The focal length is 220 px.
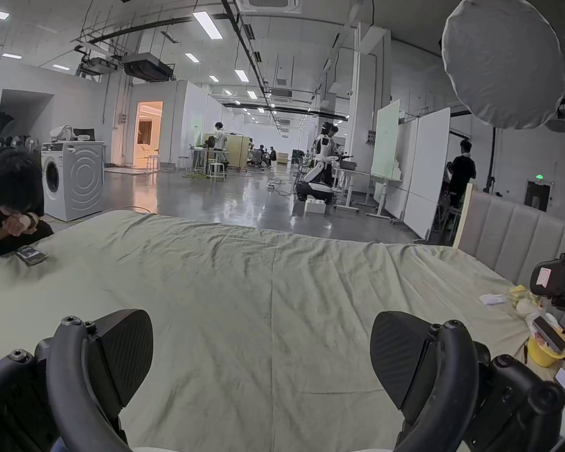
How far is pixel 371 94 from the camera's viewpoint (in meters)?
5.090

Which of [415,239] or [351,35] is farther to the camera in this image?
[351,35]

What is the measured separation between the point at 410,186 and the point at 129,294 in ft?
12.364

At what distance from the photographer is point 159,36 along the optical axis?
4379mm

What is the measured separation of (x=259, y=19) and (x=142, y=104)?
183.91 inches

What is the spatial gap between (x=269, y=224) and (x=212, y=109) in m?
5.844

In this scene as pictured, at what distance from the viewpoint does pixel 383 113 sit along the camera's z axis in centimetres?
386.4

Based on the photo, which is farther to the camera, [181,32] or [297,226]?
[181,32]

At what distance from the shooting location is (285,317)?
0.492m

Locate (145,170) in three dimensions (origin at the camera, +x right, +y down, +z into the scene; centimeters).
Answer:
(-391.3, -154.1, 546.2)

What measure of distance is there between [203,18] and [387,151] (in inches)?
169.59

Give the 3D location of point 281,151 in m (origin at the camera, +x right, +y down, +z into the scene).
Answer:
(-0.004, -2.456, 7.142)

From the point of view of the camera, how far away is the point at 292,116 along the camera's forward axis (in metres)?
6.843

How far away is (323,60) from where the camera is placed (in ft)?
19.479

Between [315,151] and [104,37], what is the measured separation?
19.554ft

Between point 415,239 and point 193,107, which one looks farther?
point 193,107

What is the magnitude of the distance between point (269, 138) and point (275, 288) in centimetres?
709.9

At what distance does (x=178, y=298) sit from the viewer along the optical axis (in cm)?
48.3

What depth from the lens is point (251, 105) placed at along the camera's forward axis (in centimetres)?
668.4

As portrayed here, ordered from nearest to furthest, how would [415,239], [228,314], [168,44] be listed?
[228,314] < [415,239] < [168,44]

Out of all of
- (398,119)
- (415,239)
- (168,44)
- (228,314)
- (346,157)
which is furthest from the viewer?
(168,44)

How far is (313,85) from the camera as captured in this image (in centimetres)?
684.2

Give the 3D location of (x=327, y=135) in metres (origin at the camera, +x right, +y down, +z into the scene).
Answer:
(0.874, -1.680, 3.931)
